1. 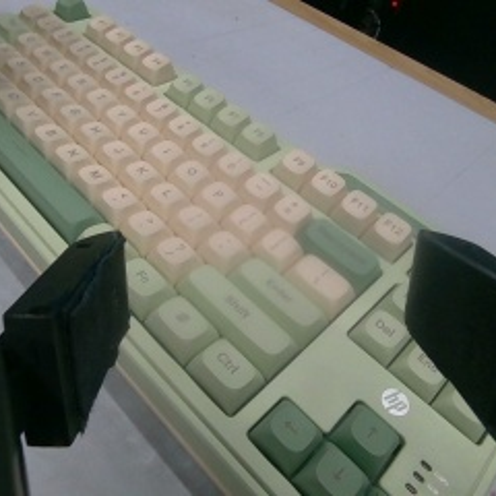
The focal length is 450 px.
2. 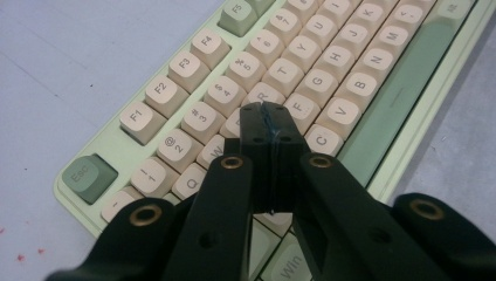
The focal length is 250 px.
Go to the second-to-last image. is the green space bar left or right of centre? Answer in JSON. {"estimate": "left"}
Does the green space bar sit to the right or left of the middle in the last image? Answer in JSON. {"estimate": "right"}
